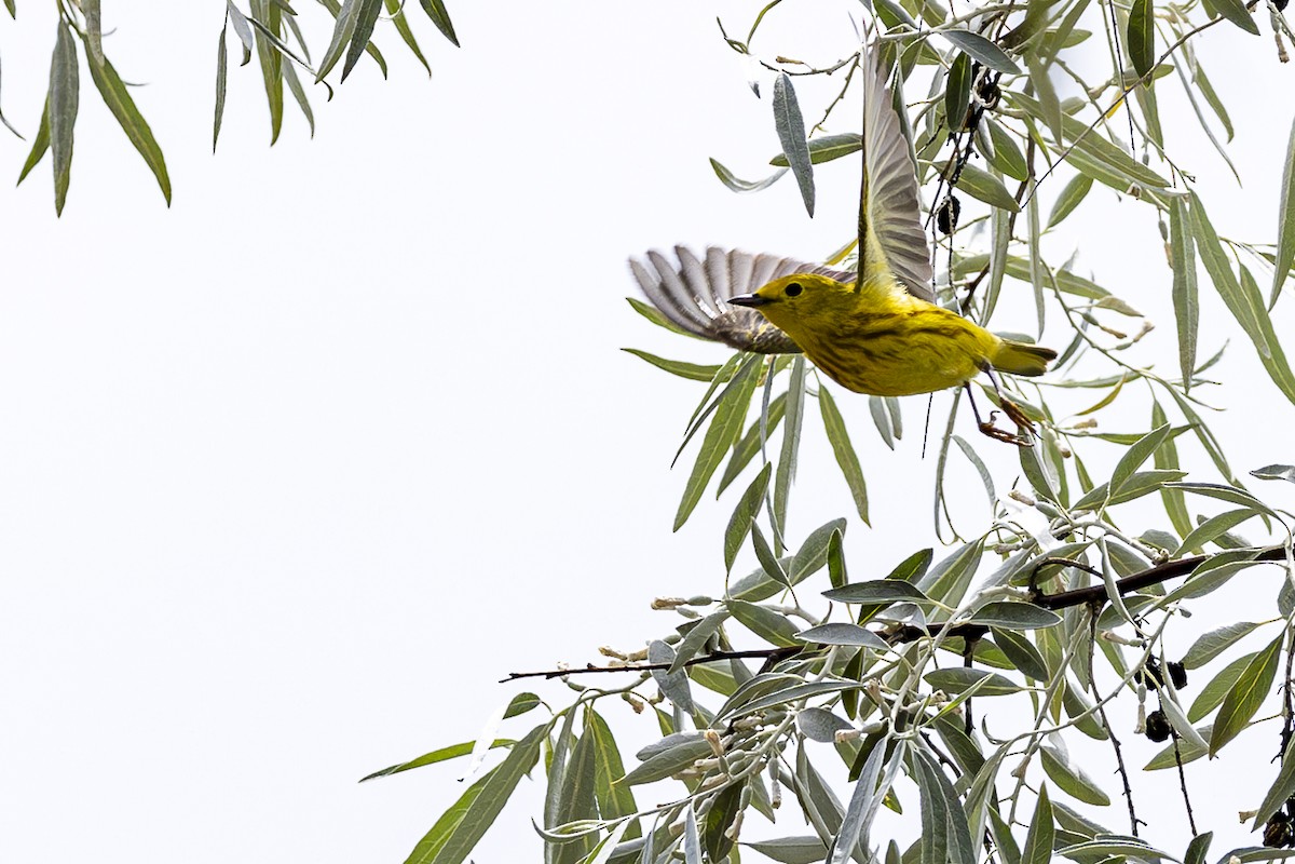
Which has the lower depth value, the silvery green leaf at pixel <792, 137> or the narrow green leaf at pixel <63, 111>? the silvery green leaf
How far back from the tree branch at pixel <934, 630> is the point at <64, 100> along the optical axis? ~135 millimeters
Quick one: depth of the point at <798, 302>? ~752 millimeters
